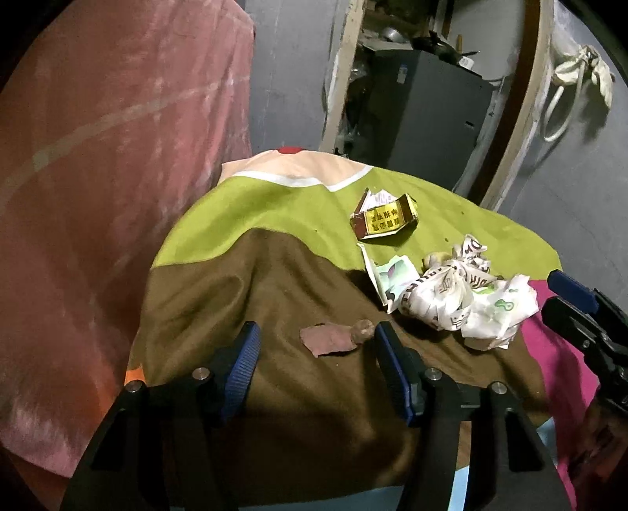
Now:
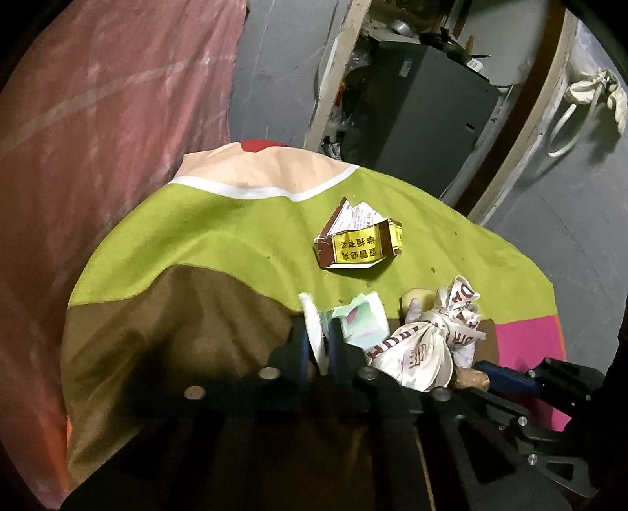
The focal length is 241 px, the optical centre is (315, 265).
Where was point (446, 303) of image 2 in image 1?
[461, 253]
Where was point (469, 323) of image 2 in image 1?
[481, 268]
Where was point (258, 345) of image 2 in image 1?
[320, 288]
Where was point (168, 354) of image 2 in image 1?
[250, 293]
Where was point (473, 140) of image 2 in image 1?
[474, 137]
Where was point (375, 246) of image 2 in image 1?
[398, 216]
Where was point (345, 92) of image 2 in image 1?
[348, 104]
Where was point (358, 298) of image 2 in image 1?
[394, 258]
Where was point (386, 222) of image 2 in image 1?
[404, 196]
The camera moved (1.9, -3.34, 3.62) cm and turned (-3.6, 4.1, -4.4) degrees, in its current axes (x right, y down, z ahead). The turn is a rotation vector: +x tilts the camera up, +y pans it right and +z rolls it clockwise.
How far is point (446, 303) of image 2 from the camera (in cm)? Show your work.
Match in image 1: (461, 253)
Lens distortion: too large to triangulate
Depth by eye ≈ 12.6 cm
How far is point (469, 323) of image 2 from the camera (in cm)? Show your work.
Match in image 1: (481, 268)
Lens distortion: too large to triangulate
Depth by eye ≈ 12.1 cm
